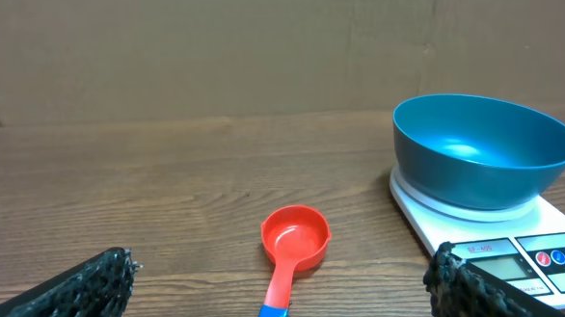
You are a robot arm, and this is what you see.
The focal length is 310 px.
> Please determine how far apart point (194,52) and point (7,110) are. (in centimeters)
37.4 cm
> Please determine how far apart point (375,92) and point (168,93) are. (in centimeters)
39.6 cm
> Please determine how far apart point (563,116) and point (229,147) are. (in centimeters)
61.2 cm
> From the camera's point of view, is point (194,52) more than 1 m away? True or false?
False
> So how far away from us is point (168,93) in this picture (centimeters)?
58.6 cm
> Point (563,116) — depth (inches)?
22.4 in
